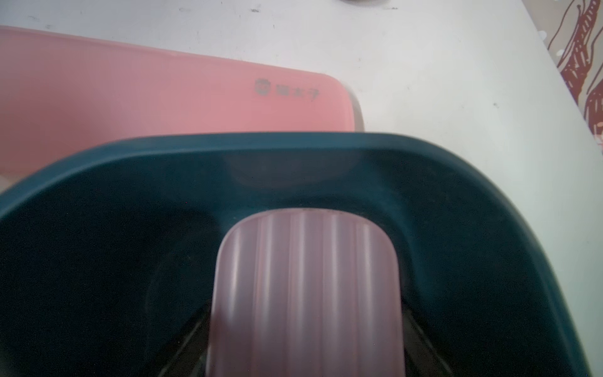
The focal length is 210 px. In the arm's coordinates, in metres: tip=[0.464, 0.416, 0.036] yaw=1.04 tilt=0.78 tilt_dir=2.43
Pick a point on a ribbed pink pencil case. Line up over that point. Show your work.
Ribbed pink pencil case: at (306, 287)
Spot straight below the gripper: (303, 307)
Error right in the image: about -0.004 m
Error up in the image: about 0.010 m
Image right, in the arm's axes = (cos(yaw), sin(yaw)) = (cos(1.04), sin(1.04)) = (0.506, 0.862)
Image up, in the arm's axes = (-sin(yaw), cos(yaw)) = (-0.862, 0.506)
Move = error right * image right + error up * image up = -0.004 * (0.506, 0.862) + 0.010 * (-0.862, 0.506) = (-0.011, 0.002) m
New position = tip + move = (0.464, 0.416) + (-0.011, 0.002) = (0.453, 0.418) m
Distance to move = sqrt((-0.011)^2 + 0.002^2) = 0.011 m
Lined up already (within 0.02 m)? 0.011 < 0.02, so yes
